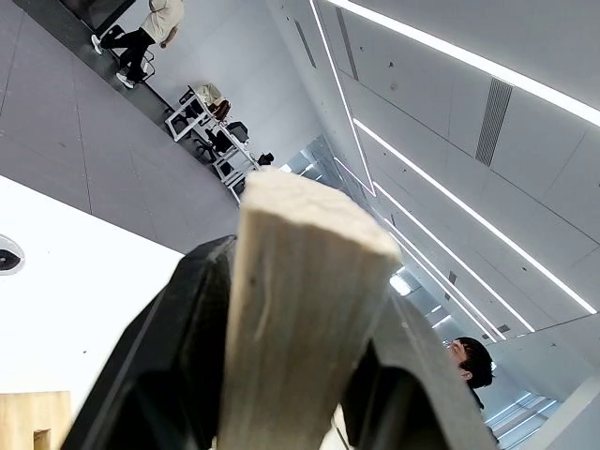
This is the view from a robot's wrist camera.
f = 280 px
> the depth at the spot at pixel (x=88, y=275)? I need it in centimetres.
about 37.3 cm
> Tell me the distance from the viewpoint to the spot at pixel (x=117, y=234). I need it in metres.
about 0.477 m
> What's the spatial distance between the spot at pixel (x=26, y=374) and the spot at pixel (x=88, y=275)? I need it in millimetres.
about 154 mm
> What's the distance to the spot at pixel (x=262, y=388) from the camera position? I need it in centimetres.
about 6.2 cm
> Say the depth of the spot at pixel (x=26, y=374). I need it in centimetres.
about 24.2 cm
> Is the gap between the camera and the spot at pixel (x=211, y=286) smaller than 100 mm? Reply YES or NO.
YES
